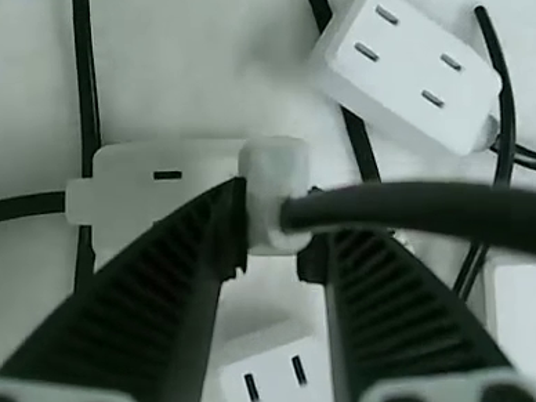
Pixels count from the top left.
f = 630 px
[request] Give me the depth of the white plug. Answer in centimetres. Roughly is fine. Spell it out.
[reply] twelve centimetres
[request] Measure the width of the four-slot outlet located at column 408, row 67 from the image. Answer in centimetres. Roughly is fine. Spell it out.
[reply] three centimetres
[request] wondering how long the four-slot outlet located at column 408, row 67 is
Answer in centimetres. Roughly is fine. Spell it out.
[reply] six centimetres
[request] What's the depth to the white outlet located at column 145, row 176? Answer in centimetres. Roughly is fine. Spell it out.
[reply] seventeen centimetres
